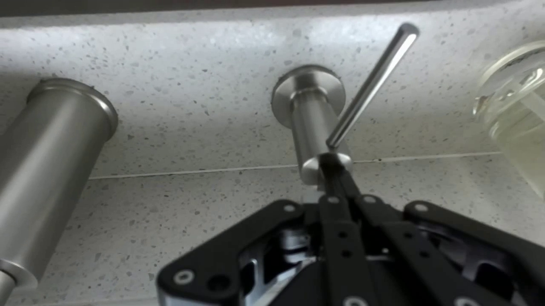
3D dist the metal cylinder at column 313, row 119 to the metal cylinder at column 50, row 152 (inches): 5.7
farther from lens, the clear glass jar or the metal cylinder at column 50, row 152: clear glass jar
